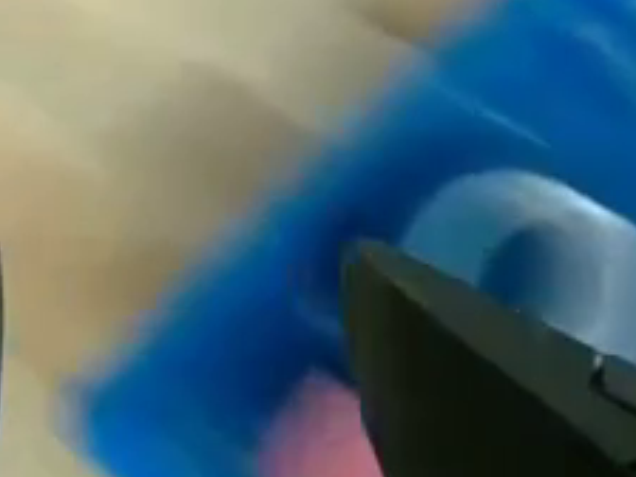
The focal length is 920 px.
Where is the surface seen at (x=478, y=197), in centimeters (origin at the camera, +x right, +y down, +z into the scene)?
(3.8, -1.1, 24.3)

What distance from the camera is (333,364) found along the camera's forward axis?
249 mm

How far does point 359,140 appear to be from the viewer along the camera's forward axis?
0.243m

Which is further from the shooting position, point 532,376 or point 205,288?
point 205,288

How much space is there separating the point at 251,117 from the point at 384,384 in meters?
0.149

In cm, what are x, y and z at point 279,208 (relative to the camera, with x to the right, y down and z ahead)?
(-1.1, -0.8, 24.2)

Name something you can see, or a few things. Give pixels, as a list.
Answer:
- pale bluish ring-shaped roll (538,259)

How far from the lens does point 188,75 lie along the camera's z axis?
9.29 inches

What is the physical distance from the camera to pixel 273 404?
0.247 meters

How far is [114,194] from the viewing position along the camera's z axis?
23.7cm

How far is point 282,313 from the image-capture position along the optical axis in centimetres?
24.5

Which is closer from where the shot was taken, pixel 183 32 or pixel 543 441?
pixel 543 441

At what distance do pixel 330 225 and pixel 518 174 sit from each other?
0.158ft

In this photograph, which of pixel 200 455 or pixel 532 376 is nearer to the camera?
pixel 532 376

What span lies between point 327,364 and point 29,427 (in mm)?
79

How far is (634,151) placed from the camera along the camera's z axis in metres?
0.254

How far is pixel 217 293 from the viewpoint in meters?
0.242

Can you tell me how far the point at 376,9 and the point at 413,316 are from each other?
0.162m
